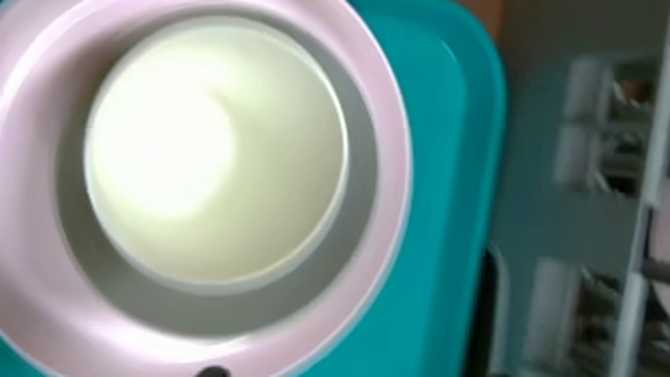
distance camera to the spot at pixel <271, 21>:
10.1 inches
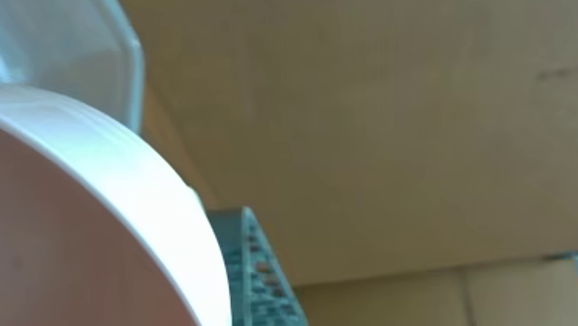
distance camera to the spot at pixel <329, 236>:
41.2 inches
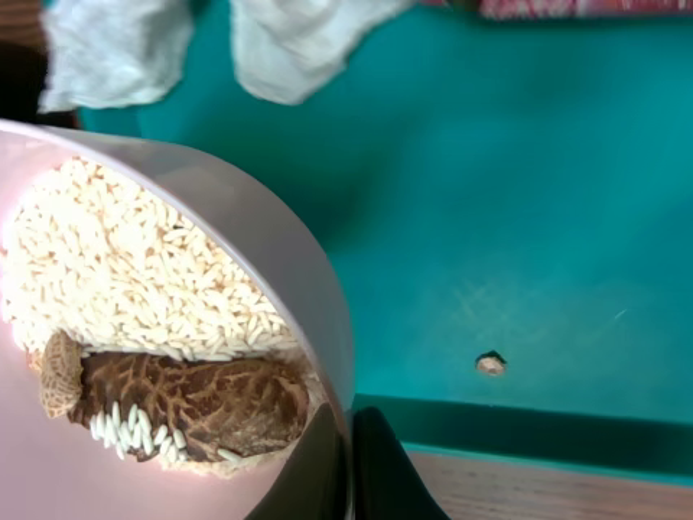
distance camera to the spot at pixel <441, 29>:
5.6 inches
